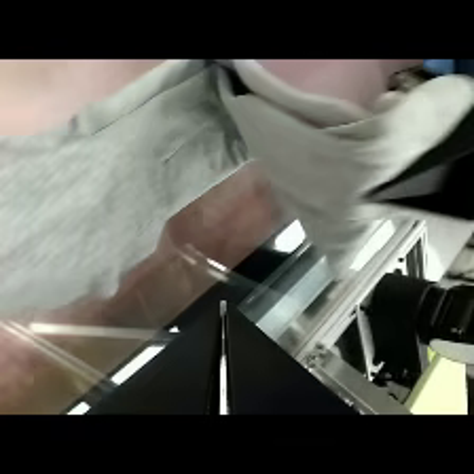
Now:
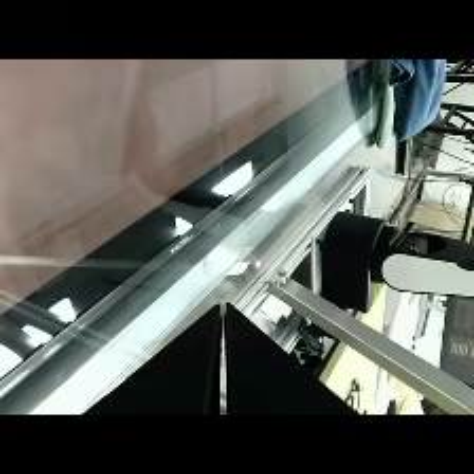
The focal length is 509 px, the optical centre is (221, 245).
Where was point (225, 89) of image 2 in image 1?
[240, 199]
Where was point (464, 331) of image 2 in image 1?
out of view
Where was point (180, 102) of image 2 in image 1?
[194, 224]
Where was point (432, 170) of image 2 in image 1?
out of view
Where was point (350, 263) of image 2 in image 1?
[397, 326]
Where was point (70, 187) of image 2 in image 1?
[98, 318]
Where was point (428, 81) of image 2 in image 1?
out of view
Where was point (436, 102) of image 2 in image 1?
out of view
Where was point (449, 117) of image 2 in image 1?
out of view
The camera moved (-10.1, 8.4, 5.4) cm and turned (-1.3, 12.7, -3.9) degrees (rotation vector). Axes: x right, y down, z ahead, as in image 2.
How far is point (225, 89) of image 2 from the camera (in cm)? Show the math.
Match in image 1: (240, 199)
Lens distortion: small
Corrected for the turn = (240, 199) rotated by (1.3, -12.7, 3.9) degrees = (130, 184)
Disparity in x = 130 - 225 = -95 px
Pixels from centre = 130 - 221 = -91 px
Depth = (focal length * move right - pixels from centre * move ahead) / disparity = (509 * (-10.1) - (-91) * 5.4) / (-95) = (-5140.9 - (-491.4)) / (-95) = -4649.5 / (-95) = 48.9 cm
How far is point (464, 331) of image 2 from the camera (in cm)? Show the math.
Match in image 1: out of view, so can't triangulate
Depth ~ 168.6 cm
